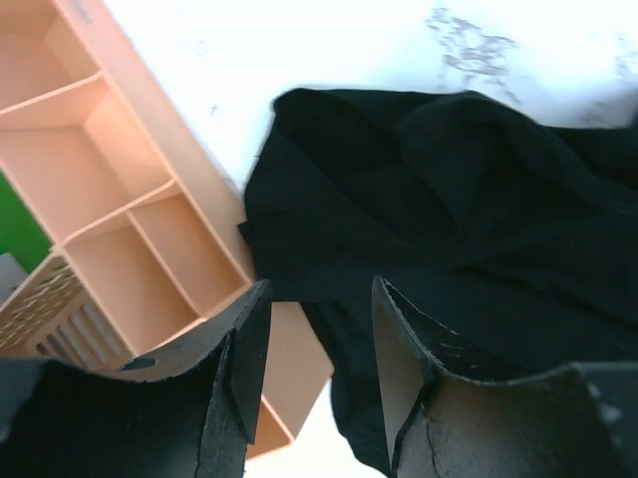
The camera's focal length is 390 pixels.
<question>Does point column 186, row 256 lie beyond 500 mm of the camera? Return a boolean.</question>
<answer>False</answer>
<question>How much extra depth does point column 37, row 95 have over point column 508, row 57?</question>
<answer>Approx. 51 mm</answer>
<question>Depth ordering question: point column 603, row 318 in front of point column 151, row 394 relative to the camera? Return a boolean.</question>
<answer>False</answer>
